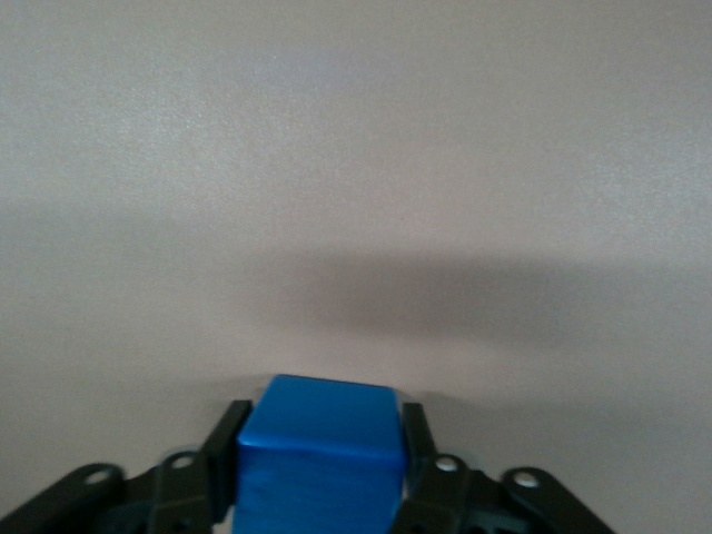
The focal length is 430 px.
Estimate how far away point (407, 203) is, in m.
0.162
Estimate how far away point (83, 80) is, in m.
0.157
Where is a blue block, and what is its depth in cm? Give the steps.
Location: (319, 442)
Opposite edges: (240, 453), (405, 461)
Apparent size = √((405 - 240)² + (461 - 453)²) = 165 px
True size ≈ 4.9 cm
Distance from the camera = focal length · true size / apparent size = 430 · 4.9 / 165 = 12.8 cm
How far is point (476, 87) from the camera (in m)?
0.156
